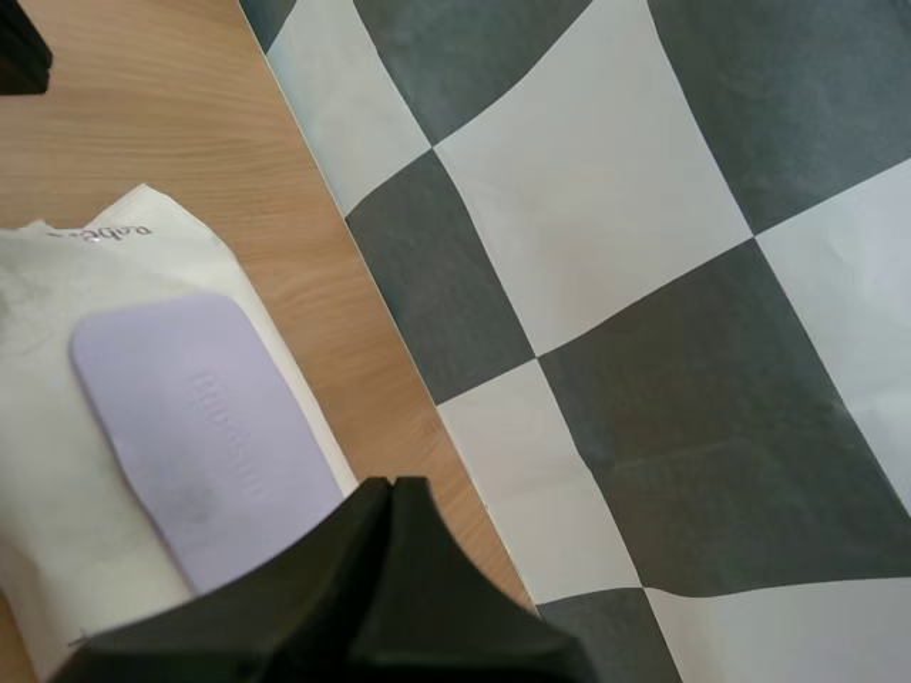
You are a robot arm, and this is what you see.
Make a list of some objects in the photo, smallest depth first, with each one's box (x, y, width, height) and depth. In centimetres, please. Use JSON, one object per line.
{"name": "white paper wrapper", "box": [0, 186, 356, 493], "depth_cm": 16.0}
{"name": "purple soap bar", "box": [71, 295, 272, 297], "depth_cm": 19.1}
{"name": "black and white checkered sheet", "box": [243, 0, 668, 683], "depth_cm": 27.9}

